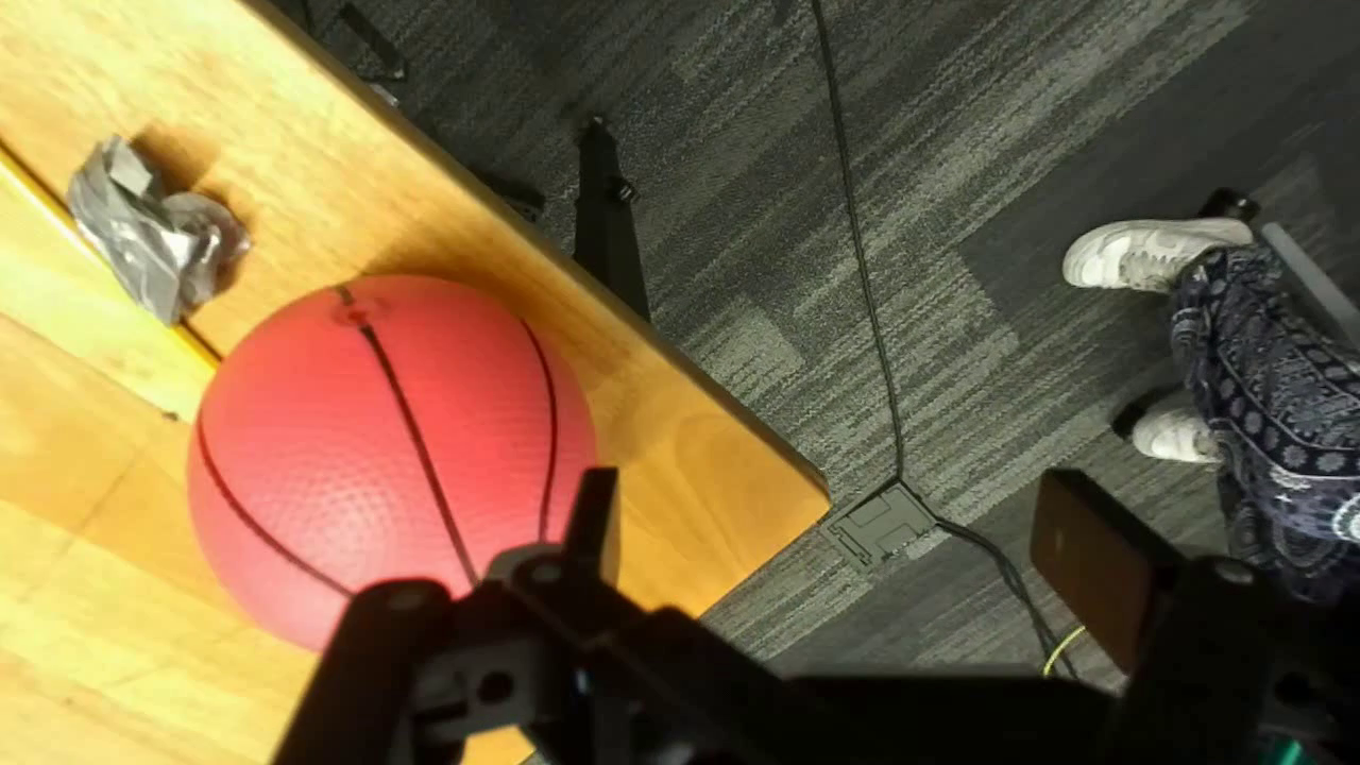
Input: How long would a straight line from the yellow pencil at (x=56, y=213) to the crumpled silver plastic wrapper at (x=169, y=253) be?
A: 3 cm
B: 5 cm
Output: B
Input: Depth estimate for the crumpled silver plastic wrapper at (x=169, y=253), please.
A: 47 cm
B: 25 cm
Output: B
